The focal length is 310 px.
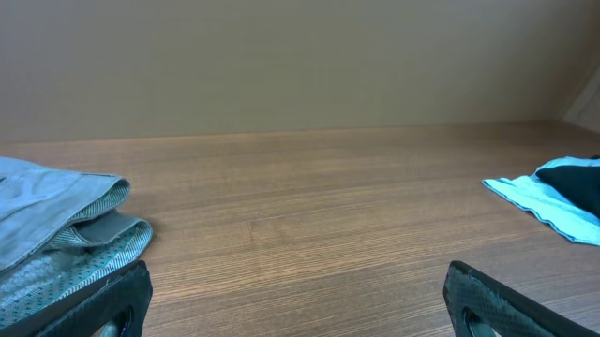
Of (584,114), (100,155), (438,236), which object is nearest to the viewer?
(438,236)

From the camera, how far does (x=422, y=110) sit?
28.11 inches

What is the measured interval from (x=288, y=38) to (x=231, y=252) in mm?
390

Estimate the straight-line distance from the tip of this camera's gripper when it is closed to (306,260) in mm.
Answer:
246

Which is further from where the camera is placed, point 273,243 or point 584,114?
point 584,114

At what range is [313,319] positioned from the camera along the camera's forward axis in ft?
0.891

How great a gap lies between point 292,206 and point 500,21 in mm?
612

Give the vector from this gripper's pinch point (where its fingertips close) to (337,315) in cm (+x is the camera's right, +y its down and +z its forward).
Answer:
(3.5, 10.0, 18.3)

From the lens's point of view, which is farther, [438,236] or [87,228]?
[438,236]

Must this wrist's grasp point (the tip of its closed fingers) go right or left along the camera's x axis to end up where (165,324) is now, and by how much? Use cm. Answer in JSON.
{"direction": "left", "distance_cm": 11.4}

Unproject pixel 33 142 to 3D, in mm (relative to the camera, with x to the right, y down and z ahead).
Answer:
(-457, -46, 514)

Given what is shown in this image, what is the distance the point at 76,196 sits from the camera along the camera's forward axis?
0.287 metres

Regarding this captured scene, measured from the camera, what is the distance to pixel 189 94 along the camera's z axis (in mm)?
547

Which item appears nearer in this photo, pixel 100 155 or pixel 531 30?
pixel 100 155

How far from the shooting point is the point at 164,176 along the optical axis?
1.497ft

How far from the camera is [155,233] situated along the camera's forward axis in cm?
35.1

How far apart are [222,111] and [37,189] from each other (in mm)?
338

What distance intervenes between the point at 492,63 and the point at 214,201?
2.271ft

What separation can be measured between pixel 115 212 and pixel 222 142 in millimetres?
263

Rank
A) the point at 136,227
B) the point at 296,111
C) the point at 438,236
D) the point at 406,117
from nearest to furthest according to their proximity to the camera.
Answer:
the point at 136,227
the point at 438,236
the point at 296,111
the point at 406,117

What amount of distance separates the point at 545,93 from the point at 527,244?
62.2 cm

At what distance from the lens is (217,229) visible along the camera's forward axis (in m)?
0.365

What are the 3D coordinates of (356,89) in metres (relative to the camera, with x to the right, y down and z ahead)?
(0.117, -0.167, 0.636)

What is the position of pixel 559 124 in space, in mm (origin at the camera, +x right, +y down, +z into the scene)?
(717, -126, 836)

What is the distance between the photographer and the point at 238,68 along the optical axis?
0.547m

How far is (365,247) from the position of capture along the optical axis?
1.171ft

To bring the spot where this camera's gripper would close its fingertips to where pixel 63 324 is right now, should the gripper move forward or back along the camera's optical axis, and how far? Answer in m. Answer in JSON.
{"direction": "back", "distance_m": 0.034}
